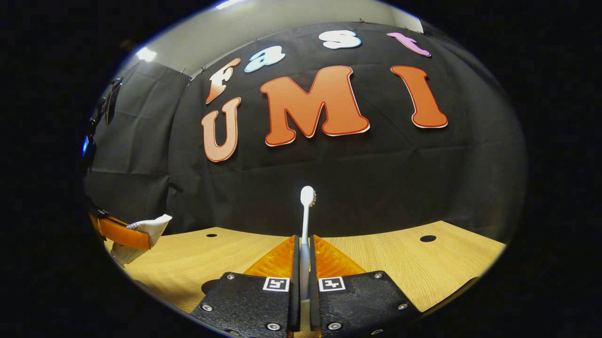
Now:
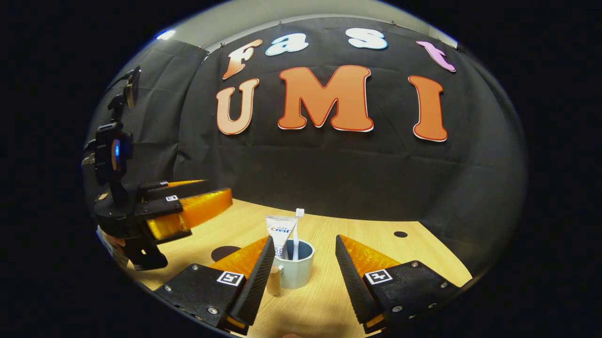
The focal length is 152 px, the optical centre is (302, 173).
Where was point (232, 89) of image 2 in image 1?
[216, 112]
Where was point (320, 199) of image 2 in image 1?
[330, 218]
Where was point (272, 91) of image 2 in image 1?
[255, 107]
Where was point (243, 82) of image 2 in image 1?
[225, 103]
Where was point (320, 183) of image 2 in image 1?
[325, 200]
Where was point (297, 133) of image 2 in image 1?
[289, 148]
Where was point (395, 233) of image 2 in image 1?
[421, 238]
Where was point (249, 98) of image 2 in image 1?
[232, 119]
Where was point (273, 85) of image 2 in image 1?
[255, 101]
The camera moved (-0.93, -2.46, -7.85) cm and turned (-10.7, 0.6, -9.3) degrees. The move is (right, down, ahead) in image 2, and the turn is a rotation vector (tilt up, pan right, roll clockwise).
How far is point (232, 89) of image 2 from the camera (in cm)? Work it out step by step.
Match in image 1: (216, 112)
Lens distortion: too large to triangulate
Depth ≈ 62.1 cm
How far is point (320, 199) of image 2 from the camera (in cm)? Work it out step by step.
Match in image 1: (330, 218)
Lens distortion: too large to triangulate
Depth ≈ 61.3 cm
